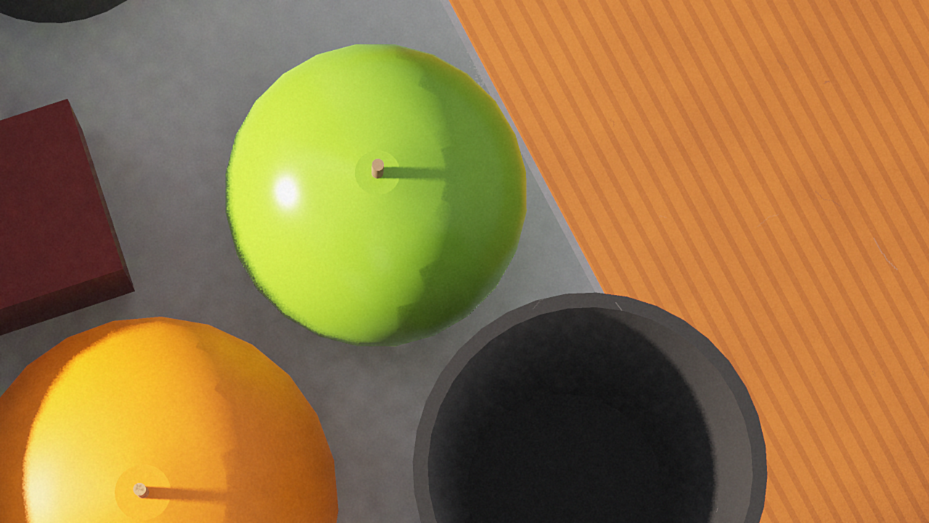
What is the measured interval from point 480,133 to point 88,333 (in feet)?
0.304

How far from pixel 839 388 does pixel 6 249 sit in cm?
94.8

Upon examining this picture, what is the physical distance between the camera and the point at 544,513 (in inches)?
27.80

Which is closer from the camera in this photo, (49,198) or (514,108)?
(49,198)

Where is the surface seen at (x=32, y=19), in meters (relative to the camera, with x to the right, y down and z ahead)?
(-0.098, -0.055, 0.718)

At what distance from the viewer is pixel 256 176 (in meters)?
0.667

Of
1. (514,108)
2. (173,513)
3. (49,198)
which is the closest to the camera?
(173,513)

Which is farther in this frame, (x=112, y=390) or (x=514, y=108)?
(x=514, y=108)

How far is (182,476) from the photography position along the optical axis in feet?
2.088

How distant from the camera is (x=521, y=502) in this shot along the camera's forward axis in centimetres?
70.6

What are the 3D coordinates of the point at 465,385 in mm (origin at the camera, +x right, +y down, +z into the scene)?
(0, 25, 649)

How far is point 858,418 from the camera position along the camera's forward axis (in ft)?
5.166

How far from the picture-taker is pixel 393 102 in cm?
66.3

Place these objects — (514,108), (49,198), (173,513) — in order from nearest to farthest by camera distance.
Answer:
(173,513)
(49,198)
(514,108)

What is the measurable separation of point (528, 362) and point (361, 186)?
0.053 m

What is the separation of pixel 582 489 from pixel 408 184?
91 mm

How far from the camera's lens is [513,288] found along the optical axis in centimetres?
71.7

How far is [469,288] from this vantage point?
67.2 cm

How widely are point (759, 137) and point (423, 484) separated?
3.213 ft

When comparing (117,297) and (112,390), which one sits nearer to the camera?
(112,390)

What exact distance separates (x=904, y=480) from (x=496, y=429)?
0.892 metres

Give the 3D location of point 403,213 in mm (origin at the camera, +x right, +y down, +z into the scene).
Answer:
(-13, -10, 658)

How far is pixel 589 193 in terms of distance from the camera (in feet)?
5.200
